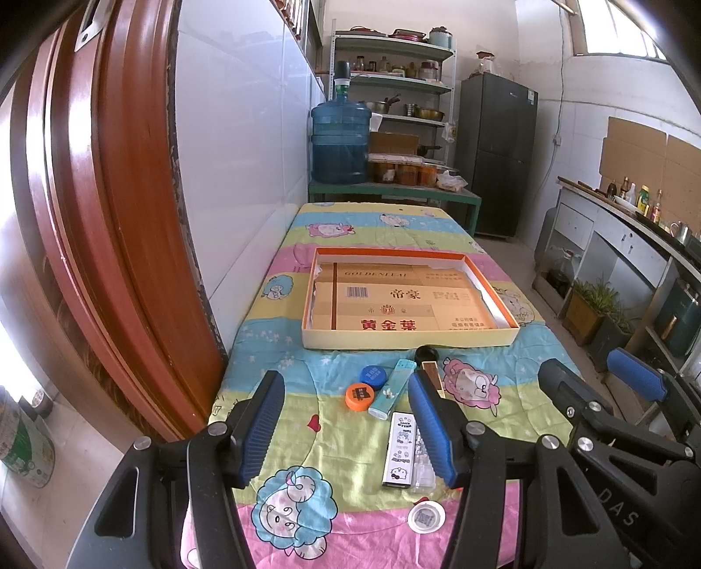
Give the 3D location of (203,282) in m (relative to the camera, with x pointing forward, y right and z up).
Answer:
(0.266, -0.157, 0.025)

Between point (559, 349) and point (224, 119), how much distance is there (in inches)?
23.20

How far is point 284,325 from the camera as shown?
36.4cm

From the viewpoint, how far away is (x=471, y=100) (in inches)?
60.70

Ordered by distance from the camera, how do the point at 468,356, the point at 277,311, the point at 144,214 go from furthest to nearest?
the point at 277,311, the point at 468,356, the point at 144,214

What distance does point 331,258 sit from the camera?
50.2cm

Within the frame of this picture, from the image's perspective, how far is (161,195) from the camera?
0.17 metres

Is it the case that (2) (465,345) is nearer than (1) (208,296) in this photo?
No

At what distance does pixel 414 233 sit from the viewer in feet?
2.18

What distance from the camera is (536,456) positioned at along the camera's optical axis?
5.8 centimetres

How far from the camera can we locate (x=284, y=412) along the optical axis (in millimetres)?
257

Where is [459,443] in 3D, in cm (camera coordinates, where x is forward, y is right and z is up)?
(7.0, 3.5, -4.2)

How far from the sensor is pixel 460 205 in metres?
2.15

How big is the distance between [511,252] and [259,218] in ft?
7.11

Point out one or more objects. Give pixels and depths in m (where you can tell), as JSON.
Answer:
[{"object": "teal lighter", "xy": [391, 388], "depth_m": 0.277}, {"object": "dark fridge", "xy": [497, 153], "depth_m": 1.678}, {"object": "white sticker-covered lighter", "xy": [400, 449], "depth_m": 0.220}, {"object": "water jug", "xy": [340, 145]}, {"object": "orange cap", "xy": [358, 396], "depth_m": 0.267}, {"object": "blue cap", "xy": [373, 377], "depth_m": 0.287}]

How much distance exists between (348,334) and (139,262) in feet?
0.77

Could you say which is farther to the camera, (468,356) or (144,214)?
(468,356)

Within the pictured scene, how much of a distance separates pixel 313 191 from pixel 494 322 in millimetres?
965
